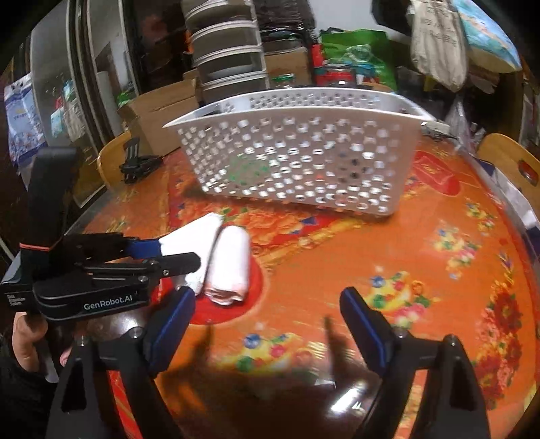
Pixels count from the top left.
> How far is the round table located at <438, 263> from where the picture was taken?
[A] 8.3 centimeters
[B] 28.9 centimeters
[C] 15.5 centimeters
C
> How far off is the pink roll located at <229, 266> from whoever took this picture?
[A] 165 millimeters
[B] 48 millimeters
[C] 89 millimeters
A
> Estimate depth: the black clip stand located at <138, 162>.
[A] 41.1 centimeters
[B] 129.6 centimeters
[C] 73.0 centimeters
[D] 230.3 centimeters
A
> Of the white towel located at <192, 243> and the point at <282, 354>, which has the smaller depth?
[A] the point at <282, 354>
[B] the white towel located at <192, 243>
A
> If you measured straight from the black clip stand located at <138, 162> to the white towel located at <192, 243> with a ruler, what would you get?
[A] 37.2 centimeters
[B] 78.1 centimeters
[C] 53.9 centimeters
A
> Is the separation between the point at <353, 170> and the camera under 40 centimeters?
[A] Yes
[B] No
A
